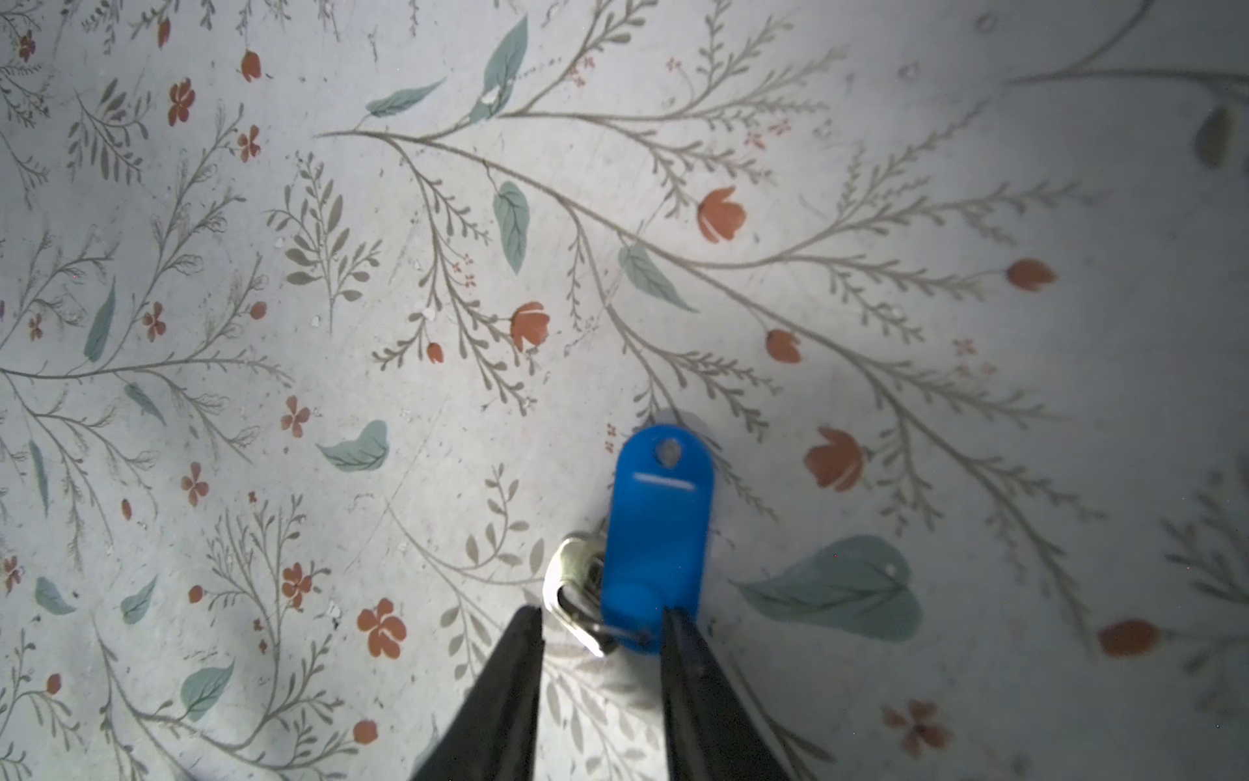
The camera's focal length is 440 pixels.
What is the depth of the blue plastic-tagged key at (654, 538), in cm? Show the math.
Physical size ~ 2.2 cm
Opposite edges: (608, 532), (707, 546)
Size in pixels = sqrt((707 - 608)**2 + (546 - 532)**2) = 100 px
Depth = focal length * physical size / size in pixels = 440 * 2.2 / 100 = 9.7 cm
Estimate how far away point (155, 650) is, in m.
0.161
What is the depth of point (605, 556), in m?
0.100
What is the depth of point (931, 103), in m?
0.088
